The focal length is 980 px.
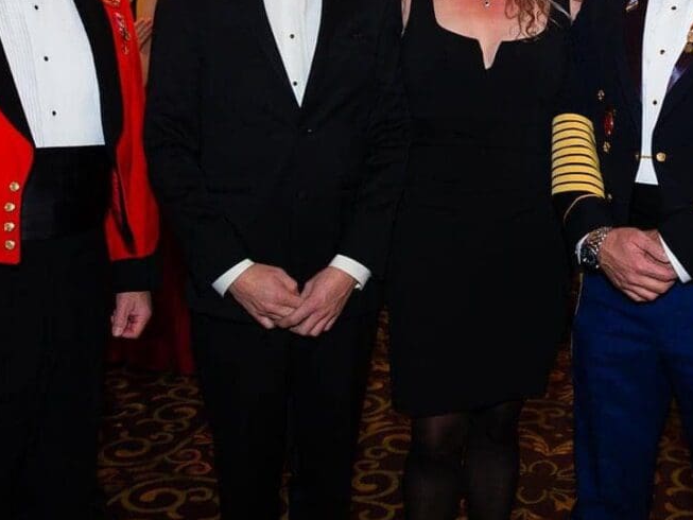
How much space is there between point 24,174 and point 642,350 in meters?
1.20

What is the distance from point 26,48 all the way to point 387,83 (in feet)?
2.25

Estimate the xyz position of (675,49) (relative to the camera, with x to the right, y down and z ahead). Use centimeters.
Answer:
(64, -41, 181)

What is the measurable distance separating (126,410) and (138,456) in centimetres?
46

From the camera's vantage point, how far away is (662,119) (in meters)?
1.81

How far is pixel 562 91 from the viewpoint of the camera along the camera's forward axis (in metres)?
2.07

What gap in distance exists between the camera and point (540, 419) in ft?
12.4

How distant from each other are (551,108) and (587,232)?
1.21 feet

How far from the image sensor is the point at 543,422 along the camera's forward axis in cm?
374

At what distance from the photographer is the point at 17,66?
6.10 feet

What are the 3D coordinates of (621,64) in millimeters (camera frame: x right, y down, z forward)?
(546, -390, 1874)

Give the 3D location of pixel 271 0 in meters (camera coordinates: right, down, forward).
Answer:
(-0.15, -0.52, 1.97)

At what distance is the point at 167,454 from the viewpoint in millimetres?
3591

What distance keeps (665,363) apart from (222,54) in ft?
3.47

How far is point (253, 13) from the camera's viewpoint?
6.32 ft

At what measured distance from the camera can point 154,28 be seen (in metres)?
1.94

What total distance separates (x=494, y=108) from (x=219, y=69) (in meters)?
0.57

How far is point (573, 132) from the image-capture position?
77.1 inches
